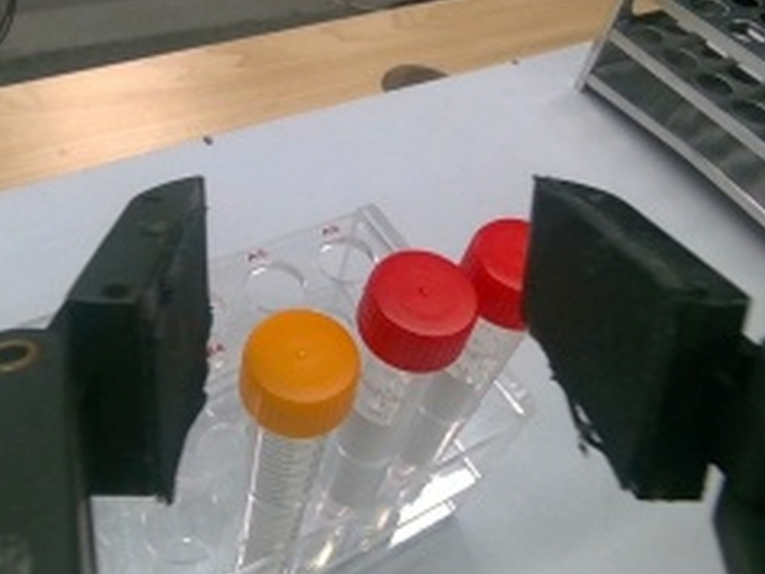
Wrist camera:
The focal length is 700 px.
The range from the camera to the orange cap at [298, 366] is 5 inches.
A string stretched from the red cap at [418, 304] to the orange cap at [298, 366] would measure 1 inch.
